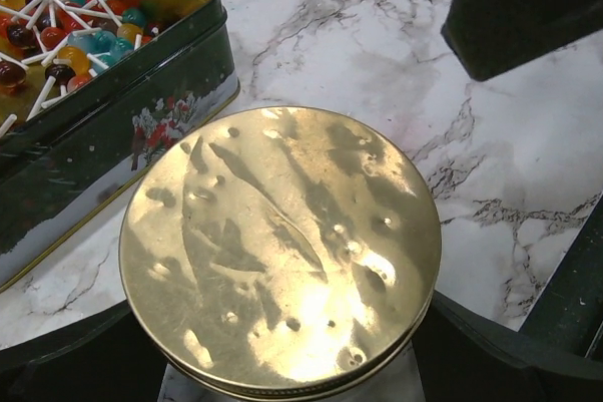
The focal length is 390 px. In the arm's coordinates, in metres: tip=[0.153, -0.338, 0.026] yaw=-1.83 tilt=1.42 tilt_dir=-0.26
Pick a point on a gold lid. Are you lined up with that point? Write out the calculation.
Gold lid: pixel (279, 251)
Where the gripper would land, going straight down: (291, 290)
Gap right in the picture ~ 0.000 m
Gap up in the picture ~ -0.015 m (measured in the arm's xy plane; from this camera angle, the point appears above the landing spot)
Picture right, in the arm's axes = (cos(yaw), sin(yaw)) = (cos(-1.83), sin(-1.83)) = (-0.256, -0.967)
Picture up, in the arm's axes = (-sin(yaw), cos(yaw)) = (0.967, -0.256)
Move = gap right * picture right + gap up * picture up = 0.000 * (-0.256, -0.967) + (-0.015) * (0.967, -0.256) = (-0.015, 0.004) m
Target = tip + move = (0.153, -0.338) + (-0.015, 0.004) = (0.138, -0.334) m
Length of the move = sqrt((-0.015)**2 + 0.004**2) = 0.016 m
Lined up (within 0.02 m)? 0.016 < 0.02, so yes
